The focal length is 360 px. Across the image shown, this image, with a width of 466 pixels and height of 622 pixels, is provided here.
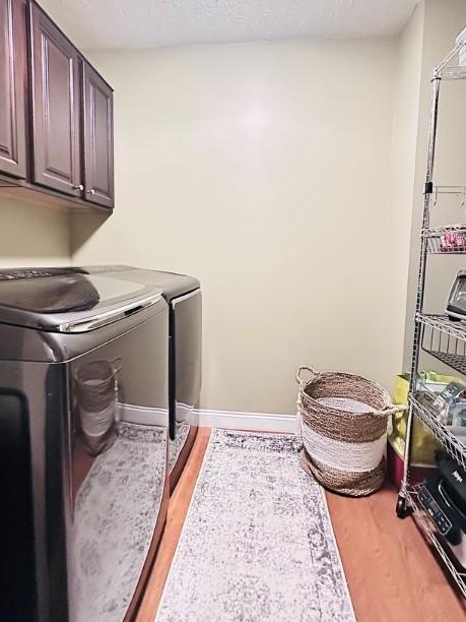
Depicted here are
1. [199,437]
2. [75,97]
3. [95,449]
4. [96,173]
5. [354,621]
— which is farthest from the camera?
[199,437]

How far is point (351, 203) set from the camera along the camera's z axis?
84.1 inches

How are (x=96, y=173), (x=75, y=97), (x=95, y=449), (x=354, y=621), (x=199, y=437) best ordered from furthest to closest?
(x=199, y=437) > (x=96, y=173) > (x=75, y=97) > (x=354, y=621) > (x=95, y=449)

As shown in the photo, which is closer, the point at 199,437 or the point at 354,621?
the point at 354,621

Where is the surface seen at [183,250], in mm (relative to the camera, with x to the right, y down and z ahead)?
(-319, -394, 2276)

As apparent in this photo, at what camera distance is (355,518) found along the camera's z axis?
1.68 metres

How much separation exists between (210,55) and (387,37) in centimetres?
102

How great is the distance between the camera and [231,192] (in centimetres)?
218

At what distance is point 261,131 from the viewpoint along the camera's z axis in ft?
6.89

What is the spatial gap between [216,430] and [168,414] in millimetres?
987

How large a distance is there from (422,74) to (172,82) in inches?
54.8

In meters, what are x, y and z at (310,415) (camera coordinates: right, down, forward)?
(0.39, 0.51, 1.86)

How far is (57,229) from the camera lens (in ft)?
7.17

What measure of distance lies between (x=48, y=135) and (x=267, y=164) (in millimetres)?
1212

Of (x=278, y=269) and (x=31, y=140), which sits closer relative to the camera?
(x=31, y=140)

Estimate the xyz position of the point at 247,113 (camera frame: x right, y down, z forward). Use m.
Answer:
(0.09, -1.20, 2.09)

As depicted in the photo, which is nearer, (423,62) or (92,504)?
(92,504)

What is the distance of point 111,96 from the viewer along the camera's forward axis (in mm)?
2077

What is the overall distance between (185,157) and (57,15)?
959 mm

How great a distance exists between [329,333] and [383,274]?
1.58 ft

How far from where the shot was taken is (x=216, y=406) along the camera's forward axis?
7.96 feet

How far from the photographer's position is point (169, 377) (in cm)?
161

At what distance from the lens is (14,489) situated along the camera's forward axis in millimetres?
740
